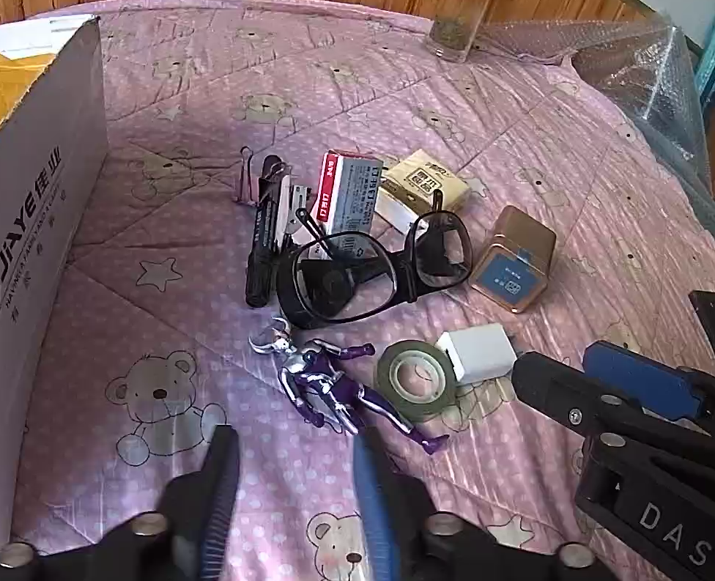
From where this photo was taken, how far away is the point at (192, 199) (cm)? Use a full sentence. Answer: The estimated depth of the point at (192, 199) from the camera is 30.1 centimeters.
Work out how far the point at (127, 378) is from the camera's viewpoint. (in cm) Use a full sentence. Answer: Relative to the camera, the point at (127, 378) sits at a depth of 21.3 centimeters.
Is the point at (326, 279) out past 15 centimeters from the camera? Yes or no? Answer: Yes
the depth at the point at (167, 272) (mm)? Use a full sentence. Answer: The point at (167, 272) lies at roughly 260 millimeters from the camera.
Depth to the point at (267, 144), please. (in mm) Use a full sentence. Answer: The point at (267, 144) has a depth from the camera of 359 millimeters.
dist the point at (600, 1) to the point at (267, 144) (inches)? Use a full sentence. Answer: Taking depth into account, the point at (600, 1) and the point at (267, 144) are 29.5 inches apart.
